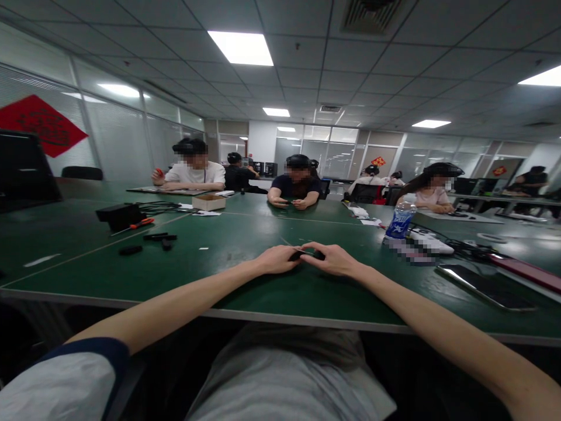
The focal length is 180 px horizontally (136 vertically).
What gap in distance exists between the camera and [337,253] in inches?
15.15

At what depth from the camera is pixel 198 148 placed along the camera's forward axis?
143.7 centimetres

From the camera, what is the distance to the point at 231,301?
0.326 m

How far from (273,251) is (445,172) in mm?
1573

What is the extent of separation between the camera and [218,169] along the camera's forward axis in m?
1.571

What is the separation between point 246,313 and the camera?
0.301 meters

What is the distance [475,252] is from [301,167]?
1.010m

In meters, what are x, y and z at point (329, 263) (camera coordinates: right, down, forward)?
(0.105, 0.150, 0.377)

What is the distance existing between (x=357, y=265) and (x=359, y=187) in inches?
97.20

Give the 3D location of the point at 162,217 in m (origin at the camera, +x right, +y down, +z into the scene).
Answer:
(-0.468, 0.039, 0.771)

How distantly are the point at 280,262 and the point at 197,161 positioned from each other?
56.28 inches

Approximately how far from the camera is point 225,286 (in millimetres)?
323

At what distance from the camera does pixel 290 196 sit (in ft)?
4.603

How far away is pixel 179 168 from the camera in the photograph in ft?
5.461

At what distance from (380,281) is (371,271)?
3.1cm

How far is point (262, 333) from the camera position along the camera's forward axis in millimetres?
431

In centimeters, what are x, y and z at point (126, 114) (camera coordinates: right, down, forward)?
(-292.2, -244.0, 375.0)

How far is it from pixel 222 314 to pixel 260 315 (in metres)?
0.060
